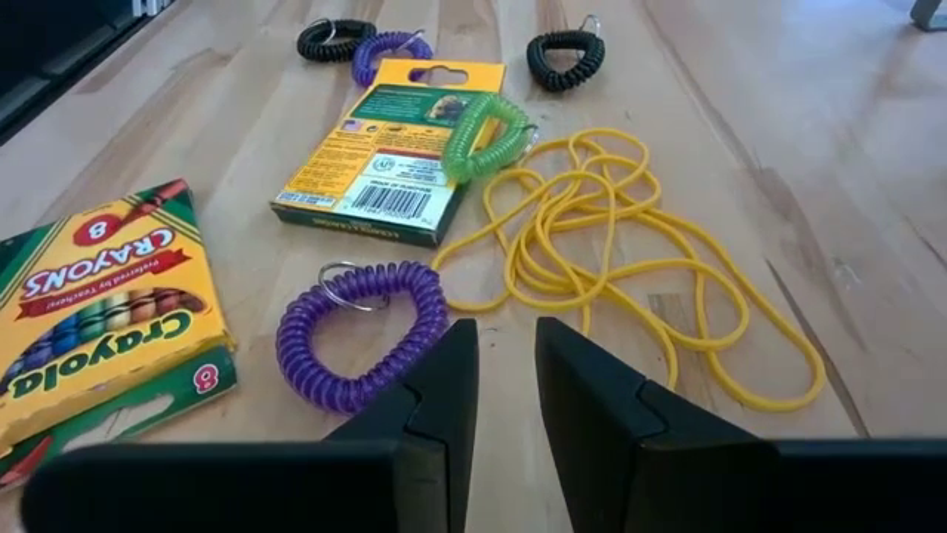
Question: Turn the image upside down: which of the green coil at (465, 165) or the black coil at (323, 52) would now appear higher?
Answer: the green coil

Question: Suppose a cable pulls the green coil at (465, 165) and the black coil at (323, 52) toward the lens at the same speed. Does the black coil at (323, 52) arrive first?
Answer: no

